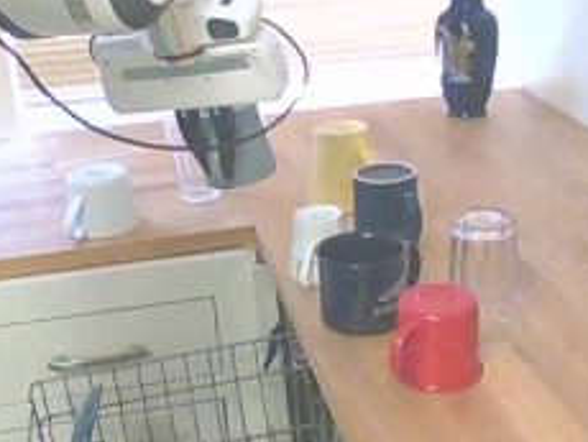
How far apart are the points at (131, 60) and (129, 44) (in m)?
0.017
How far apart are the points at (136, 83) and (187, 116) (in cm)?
6.4
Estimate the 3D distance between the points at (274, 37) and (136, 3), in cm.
18.6
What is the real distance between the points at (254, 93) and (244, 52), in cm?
4.7
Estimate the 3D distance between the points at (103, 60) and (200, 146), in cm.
13.7
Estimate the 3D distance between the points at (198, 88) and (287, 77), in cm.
9.4
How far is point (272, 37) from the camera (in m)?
1.013
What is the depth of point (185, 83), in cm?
103.9
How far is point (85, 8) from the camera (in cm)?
87.4
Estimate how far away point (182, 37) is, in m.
0.980
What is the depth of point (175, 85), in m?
1.043
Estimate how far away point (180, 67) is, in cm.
103.2
